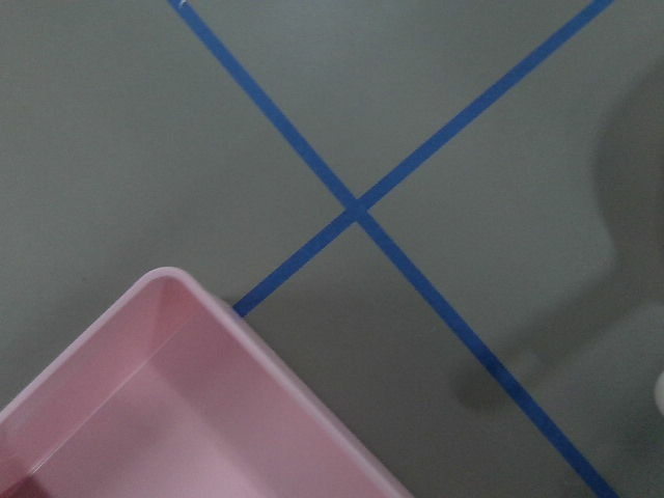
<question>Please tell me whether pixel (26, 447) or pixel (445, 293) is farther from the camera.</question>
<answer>pixel (445, 293)</answer>
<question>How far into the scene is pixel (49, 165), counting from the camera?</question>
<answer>32.4 centimeters</answer>
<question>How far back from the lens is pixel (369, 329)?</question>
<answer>31.3 centimeters</answer>
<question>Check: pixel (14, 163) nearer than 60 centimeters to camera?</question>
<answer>yes</answer>
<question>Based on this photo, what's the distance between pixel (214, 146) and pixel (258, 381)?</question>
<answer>15.8 centimeters</answer>
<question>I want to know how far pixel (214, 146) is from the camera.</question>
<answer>32.8 centimeters</answer>
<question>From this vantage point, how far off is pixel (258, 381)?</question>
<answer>30.1 centimeters</answer>
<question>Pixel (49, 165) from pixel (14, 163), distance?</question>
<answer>2.4 centimeters</answer>
